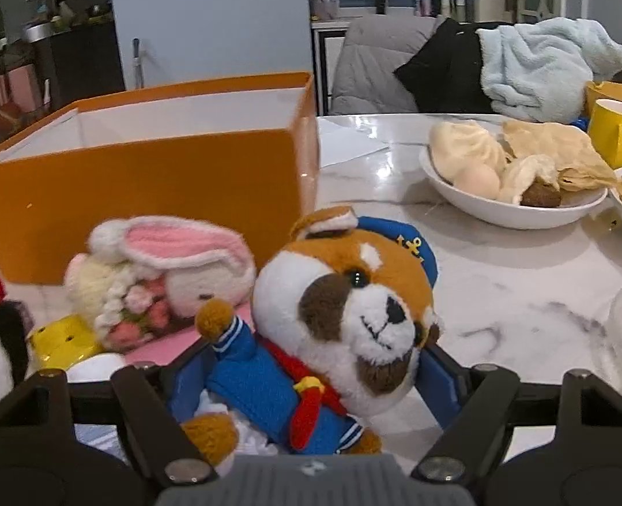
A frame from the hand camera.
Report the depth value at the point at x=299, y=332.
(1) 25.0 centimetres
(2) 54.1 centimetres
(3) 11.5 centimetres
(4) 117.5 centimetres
(3) 11.5 centimetres
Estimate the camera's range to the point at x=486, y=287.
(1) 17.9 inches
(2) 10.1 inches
(2) 10.1 inches
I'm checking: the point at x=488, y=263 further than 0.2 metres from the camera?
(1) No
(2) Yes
(2) Yes
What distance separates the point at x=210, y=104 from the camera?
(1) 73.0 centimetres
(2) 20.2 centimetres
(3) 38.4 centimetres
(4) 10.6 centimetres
(3) 38.4 centimetres
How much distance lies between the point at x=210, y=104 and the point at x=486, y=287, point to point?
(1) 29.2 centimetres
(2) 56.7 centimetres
(1) 29.2 centimetres
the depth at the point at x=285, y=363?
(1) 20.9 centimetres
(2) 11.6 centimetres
(2) 11.6 centimetres
